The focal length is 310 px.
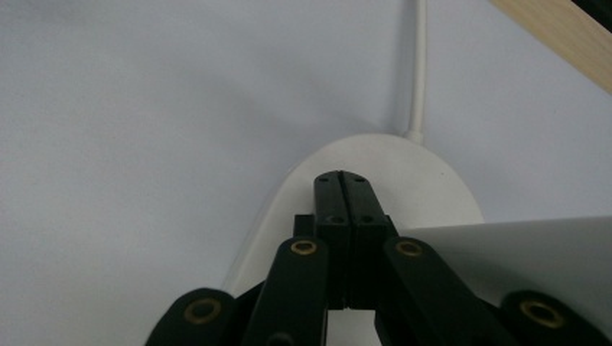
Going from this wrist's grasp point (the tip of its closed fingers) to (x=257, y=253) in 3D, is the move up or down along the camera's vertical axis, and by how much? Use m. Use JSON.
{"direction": "down", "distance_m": 0.021}

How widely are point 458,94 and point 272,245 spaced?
148 mm

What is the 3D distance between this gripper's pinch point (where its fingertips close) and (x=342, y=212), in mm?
34

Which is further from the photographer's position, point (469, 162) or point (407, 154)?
point (469, 162)

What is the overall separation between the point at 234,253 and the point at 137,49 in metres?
0.10

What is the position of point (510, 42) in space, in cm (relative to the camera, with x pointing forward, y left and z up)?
(20.8, -13.7, 8.7)

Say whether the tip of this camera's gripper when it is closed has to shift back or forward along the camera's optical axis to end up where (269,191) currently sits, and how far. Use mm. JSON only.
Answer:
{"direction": "forward", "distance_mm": 32}

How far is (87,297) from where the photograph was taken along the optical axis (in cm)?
11.7

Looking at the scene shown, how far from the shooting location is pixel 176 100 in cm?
14.1

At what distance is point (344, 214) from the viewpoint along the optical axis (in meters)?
0.08

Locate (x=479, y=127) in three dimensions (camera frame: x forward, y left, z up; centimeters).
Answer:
(18.7, -10.4, 2.7)

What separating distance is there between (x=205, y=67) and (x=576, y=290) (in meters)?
0.15

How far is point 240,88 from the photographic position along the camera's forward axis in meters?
0.15

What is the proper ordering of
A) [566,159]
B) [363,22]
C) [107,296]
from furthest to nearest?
1. [566,159]
2. [363,22]
3. [107,296]

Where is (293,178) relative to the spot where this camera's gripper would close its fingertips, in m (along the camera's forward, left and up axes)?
(0.007, 0.013, 0.005)

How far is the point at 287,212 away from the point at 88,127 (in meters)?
0.09

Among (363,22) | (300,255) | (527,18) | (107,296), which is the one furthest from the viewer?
(527,18)

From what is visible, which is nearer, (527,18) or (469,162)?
(469,162)

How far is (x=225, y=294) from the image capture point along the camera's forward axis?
5.9 centimetres

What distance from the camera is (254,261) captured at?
108mm

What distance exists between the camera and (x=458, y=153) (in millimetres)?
179

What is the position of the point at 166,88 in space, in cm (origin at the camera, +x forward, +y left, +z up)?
(14.1, 6.2, 3.8)

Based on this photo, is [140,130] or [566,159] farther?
[566,159]

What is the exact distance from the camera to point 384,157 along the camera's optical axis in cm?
13.1

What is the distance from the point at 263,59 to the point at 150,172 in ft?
0.25

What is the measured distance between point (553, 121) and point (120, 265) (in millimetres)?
258

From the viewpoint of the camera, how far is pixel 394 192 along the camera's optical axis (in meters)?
0.13
